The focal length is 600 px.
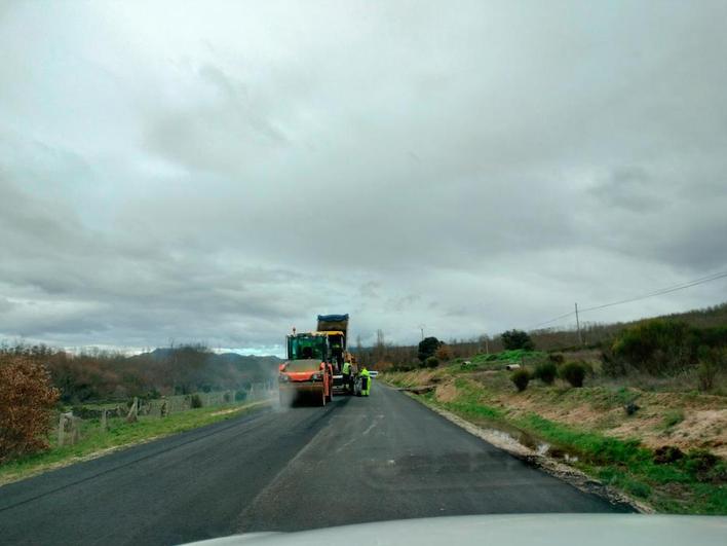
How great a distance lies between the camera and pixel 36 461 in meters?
15.6

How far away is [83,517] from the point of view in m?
7.87

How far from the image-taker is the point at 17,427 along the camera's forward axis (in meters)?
17.6

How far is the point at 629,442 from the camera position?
1371 cm

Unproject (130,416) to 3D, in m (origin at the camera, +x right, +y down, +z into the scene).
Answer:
(-11.22, 6.93, 29.16)

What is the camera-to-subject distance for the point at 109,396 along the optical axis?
7338 cm

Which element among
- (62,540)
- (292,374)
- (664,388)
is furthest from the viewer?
(292,374)

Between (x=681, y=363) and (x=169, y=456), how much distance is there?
60.4ft

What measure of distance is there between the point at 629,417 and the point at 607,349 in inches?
494

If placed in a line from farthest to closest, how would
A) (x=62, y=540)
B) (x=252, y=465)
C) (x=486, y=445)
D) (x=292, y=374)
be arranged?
(x=292, y=374), (x=486, y=445), (x=252, y=465), (x=62, y=540)

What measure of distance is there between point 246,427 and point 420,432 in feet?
21.6

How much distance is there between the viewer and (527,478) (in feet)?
32.4

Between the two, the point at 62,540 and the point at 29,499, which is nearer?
the point at 62,540

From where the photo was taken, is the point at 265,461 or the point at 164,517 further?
the point at 265,461

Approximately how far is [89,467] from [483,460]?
8111mm

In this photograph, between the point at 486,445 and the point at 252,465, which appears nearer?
the point at 252,465

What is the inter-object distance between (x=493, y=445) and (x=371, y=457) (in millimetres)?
3463

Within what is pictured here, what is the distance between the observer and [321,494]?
29.0 feet

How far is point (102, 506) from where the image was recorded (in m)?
8.52

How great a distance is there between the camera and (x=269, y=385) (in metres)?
61.1

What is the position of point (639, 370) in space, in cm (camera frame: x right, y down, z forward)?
(1094, 387, 2398)

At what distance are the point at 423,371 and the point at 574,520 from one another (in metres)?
72.7

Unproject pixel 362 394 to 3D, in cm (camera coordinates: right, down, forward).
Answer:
(-4, 831, 4147)
